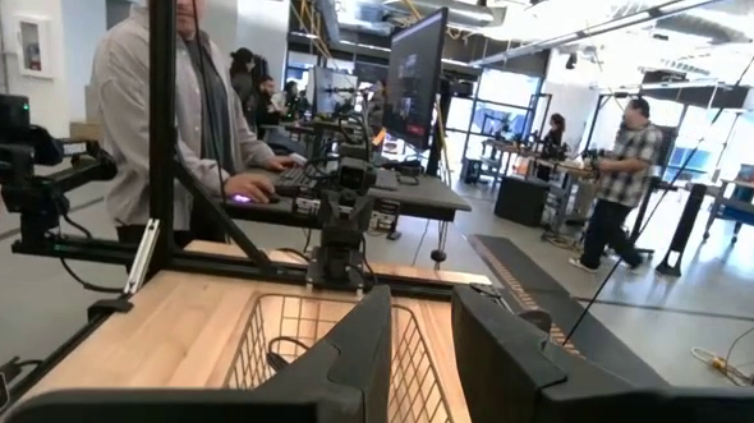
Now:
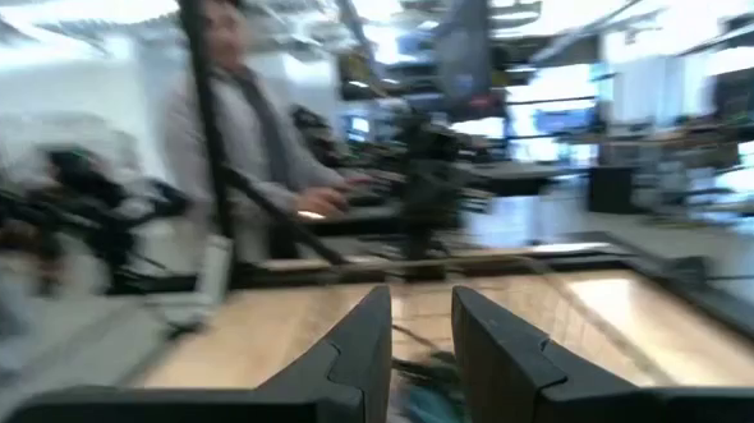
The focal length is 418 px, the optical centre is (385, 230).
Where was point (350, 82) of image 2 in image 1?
[300, 33]
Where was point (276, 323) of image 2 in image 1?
[197, 313]
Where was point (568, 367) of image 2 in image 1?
on the gripper
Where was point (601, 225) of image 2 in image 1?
[507, 233]
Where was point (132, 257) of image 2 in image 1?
[56, 218]
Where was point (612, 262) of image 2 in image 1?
hidden
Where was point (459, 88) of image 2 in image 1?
[402, 105]
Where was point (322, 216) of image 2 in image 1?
[250, 201]
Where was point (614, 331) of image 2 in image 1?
hidden
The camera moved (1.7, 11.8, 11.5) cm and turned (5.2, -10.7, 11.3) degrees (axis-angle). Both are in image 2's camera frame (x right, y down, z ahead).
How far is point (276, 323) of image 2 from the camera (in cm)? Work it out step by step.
Same point in image 1: (197, 313)
Lens distortion: small
Corrected for the turn = (197, 313) rotated by (-5.2, 10.7, -11.3) degrees = (303, 374)
Parallax in y = 374 - 323 = 51 px
Pixels from centre = 374 - 230 = 144 px
Depth = (focal length * move down - pixels from centre * move ahead) / parallax = (418 * 11.8 - 144 * 11.5) / 51 = (4932.4 - 1656) / 51 = 3276.4 / 51 = 64.2 cm
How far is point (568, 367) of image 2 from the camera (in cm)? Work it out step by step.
Same point in image 1: it moves with the camera, so can't triangulate
Depth by eye ~ 6.5 cm
